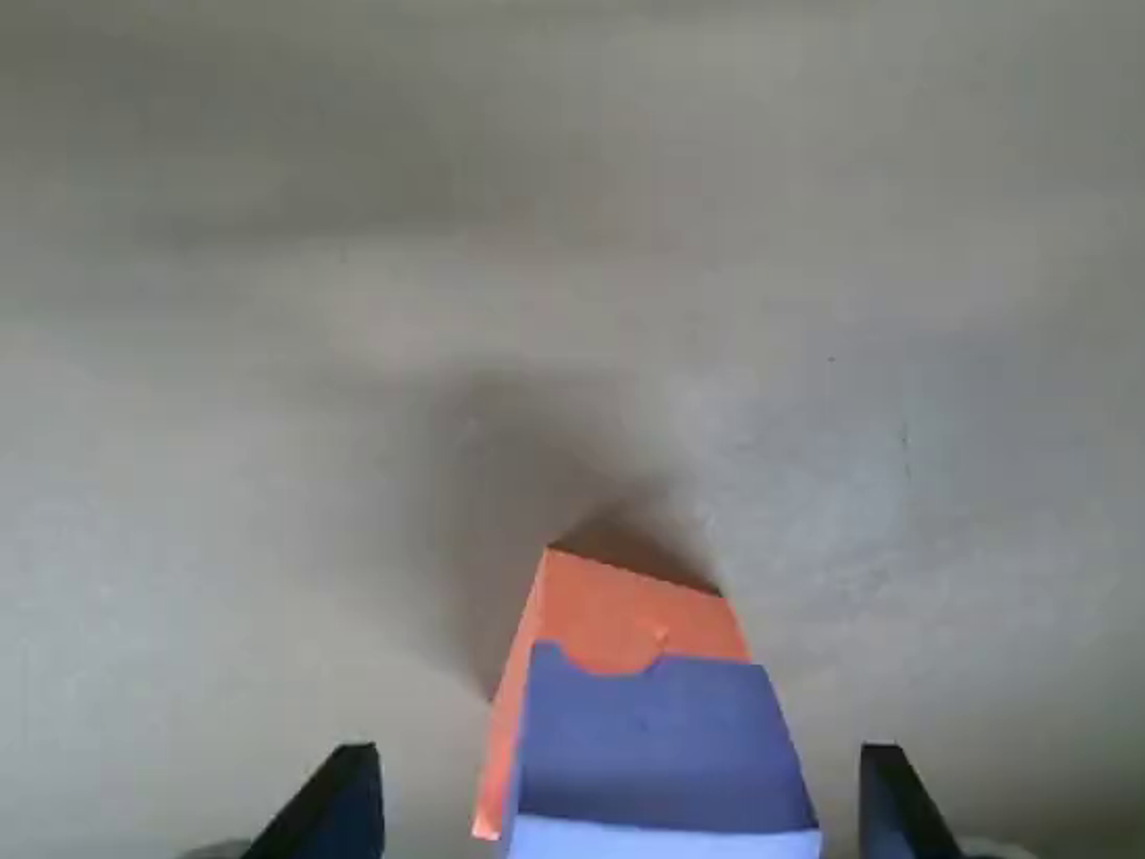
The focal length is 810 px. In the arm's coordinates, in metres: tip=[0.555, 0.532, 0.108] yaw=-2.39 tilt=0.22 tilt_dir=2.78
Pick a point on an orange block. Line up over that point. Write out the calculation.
Orange block: pixel (615, 619)
Where the gripper would land: (627, 750)
Error right in the picture ≈ -0.001 m
Error up in the picture ≈ -0.002 m
Picture right, in the arm's axes = (cos(yaw), sin(yaw)) = (cos(-2.39), sin(-2.39)) = (-0.731, -0.683)
Picture up, in the arm's axes = (-sin(yaw), cos(yaw)) = (0.683, -0.731)
Move = error right × picture right + error up × picture up = -0.001 × (-0.731, -0.683) + (-0.002) × (0.683, -0.731) = (-0.001, 0.002) m
Target = tip + move = (0.555, 0.532) + (-0.001, 0.002) = (0.554, 0.534) m
Distance to move = √((-0.001)² + 0.002²) = 0.002 m
Lined up before the move (within 0.02 m)? 0.002 < 0.02, so yes
